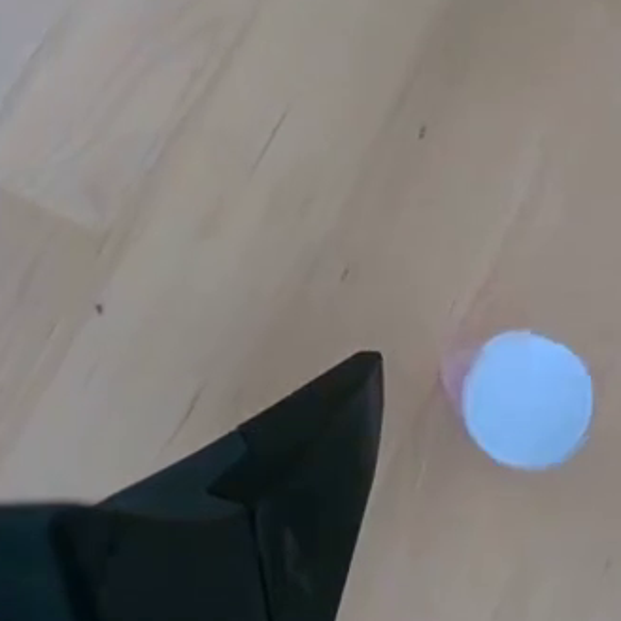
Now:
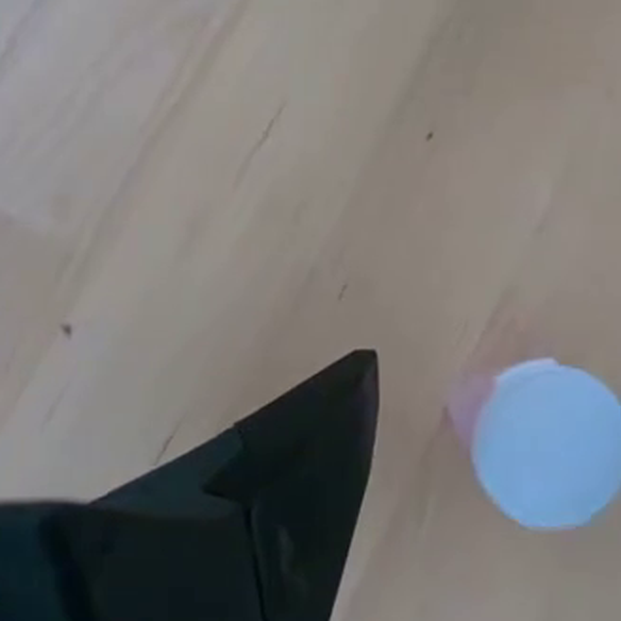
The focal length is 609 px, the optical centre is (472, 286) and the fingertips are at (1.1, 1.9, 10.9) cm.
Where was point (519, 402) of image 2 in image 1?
[501, 370]
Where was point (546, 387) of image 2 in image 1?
[524, 357]
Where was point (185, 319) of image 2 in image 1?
[203, 303]
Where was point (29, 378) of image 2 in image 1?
[64, 354]
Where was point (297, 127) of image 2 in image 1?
[303, 125]
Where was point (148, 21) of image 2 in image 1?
[169, 26]
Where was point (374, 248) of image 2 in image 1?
[372, 238]
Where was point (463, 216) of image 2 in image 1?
[451, 206]
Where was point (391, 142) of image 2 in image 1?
[387, 139]
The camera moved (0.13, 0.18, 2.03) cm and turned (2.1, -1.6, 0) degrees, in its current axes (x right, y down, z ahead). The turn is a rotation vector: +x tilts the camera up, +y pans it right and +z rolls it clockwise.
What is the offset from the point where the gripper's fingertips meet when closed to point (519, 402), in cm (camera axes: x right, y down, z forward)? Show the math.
Match in image 1: (501, 370)
Lens distortion: small
Without the rotation = (501, 370) rotated by (-2.1, 1.6, 0) degrees = (518, 393)
Parallax in y = 393 - 402 = -9 px, too small to triangulate
Depth: about 10.0 cm
Right of the camera = (x - centre x) * depth / focal length = (519 - 472) * 10.0 / 609 = 0.8 cm
Down from the camera = (y - centre y) * depth / focal length = (402 - 286) * 10.0 / 609 = 1.9 cm
Offset = (right, down, depth) - fingertips = (0.8, 1.9, 10.0) - (1.1, 1.9, 10.9) = (-0.3, 0.0, -0.9) cm
If I closed now, would that point be between the fingertips? yes
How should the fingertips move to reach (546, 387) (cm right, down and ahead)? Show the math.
Match in image 1: (524, 357)
Lens distortion: small
Without the rotation = (524, 357) rotated by (-2.1, 1.6, 0) degrees = (541, 380)
Parallax in y = 380 - 387 = -7 px, too small to triangulate
Depth: about 10.1 cm
Right of the camera = (x - centre x) * depth / focal length = (546 - 472) * 10.1 / 609 = 1.2 cm
Down from the camera = (y - centre y) * depth / focal length = (387 - 286) * 10.1 / 609 = 1.7 cm
Offset = (right, down, depth) - fingertips = (1.2, 1.7, 10.1) - (1.1, 1.9, 10.9) = (0.1, -0.2, -0.8) cm
If I closed now, would that point be between the fingertips? yes
